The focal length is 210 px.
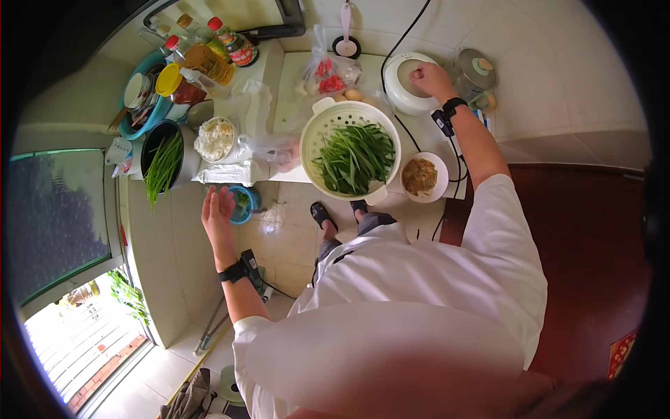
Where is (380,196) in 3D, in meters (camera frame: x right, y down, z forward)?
(0.136, -0.047, 0.579)

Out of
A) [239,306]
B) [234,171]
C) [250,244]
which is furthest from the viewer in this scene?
[250,244]

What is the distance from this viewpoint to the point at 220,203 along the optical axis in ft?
1.55

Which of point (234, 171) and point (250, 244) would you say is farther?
point (250, 244)

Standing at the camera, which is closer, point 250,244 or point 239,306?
point 239,306

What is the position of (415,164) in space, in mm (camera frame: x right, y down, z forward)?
(247, -144, 588)

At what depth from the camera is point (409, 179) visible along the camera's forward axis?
0.60 metres

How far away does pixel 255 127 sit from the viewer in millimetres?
497

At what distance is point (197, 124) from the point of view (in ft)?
1.64

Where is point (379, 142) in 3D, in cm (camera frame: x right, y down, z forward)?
(13.8, -20.5, 58.6)

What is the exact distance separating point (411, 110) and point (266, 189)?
103.3cm

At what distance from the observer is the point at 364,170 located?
1.843 ft

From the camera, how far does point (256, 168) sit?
21.01 inches

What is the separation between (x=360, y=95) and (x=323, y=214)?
819 millimetres

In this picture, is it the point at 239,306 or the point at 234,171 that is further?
the point at 234,171

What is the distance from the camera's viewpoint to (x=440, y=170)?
0.57 metres

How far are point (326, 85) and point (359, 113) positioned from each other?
0.13 metres

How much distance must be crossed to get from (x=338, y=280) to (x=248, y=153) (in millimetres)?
379

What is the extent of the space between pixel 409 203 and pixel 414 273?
1095 mm

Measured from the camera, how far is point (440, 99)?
38.0 centimetres

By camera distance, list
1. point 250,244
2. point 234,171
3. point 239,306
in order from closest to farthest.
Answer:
point 239,306 → point 234,171 → point 250,244

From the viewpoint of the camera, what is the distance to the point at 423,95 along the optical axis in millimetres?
495

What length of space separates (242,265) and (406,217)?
43.90 inches
